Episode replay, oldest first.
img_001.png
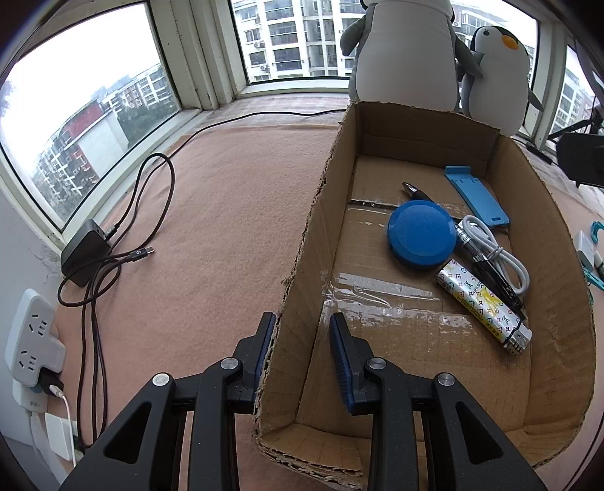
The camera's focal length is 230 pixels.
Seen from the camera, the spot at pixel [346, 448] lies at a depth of 8.2 cm.
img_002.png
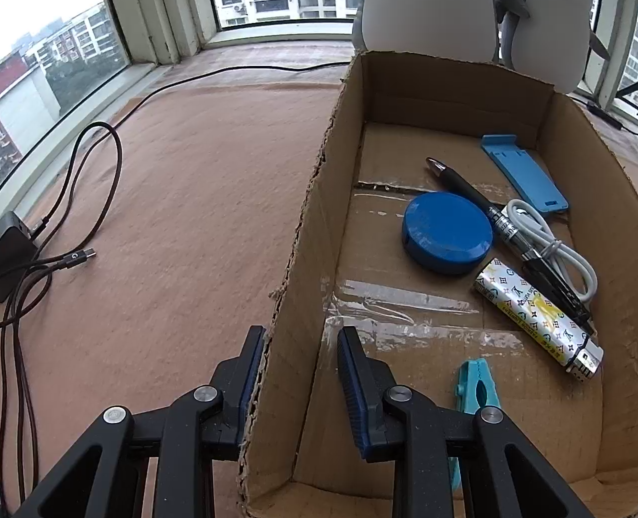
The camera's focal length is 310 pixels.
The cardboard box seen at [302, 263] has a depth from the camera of 9.7 cm.
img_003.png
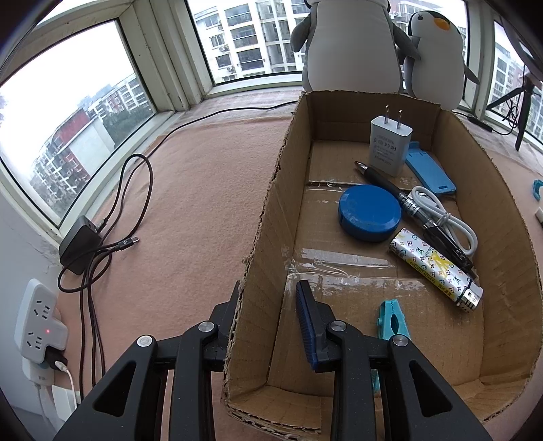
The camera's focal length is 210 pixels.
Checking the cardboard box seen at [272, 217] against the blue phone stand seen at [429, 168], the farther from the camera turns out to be the blue phone stand.
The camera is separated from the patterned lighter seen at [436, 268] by 10.5 cm.
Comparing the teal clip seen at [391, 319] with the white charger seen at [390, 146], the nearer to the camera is the teal clip.
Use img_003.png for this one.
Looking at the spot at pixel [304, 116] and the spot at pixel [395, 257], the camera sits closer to the spot at pixel [395, 257].
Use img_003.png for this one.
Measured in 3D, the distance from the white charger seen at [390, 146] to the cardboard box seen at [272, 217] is 12.9 cm.
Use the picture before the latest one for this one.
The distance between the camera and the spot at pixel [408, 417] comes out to 7.1 cm.
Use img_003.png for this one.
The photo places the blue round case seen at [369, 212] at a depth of 14.0 cm.
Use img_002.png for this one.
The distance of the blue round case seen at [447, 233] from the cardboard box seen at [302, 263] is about 8.7 cm.
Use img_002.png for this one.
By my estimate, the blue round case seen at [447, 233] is 14.6 cm from the camera.
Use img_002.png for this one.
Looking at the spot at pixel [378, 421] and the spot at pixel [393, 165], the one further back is the spot at pixel [393, 165].
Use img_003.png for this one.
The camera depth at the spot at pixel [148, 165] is 21.4 cm.
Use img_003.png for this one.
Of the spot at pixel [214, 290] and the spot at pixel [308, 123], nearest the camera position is the spot at pixel [214, 290].
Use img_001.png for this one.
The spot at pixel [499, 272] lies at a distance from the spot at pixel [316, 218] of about 13.6 cm.
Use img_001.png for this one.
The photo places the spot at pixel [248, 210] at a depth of 20.1 cm.
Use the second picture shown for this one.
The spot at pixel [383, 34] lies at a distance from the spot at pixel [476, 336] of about 31.1 cm.
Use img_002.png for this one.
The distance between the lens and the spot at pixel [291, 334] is 9.0 cm.
